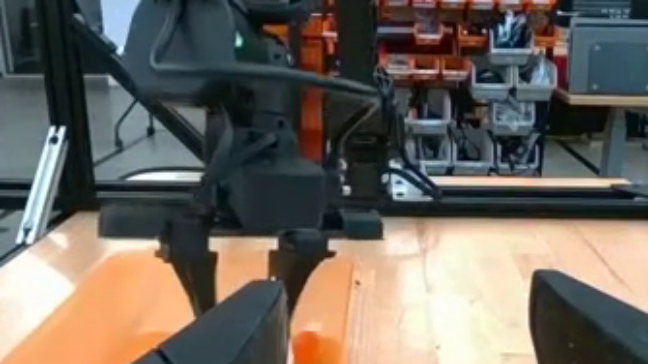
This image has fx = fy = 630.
depth check: the surface at x=469, y=192 vs the surface at x=401, y=273, which is farther
A. the surface at x=401, y=273
B. the surface at x=469, y=192
=> B
depth of the surface at x=583, y=188
A. 79 centimeters
B. 143 centimeters
=> A
The surface at x=180, y=301 or the surface at x=333, y=223, farther from camera?
A. the surface at x=180, y=301
B. the surface at x=333, y=223
=> A
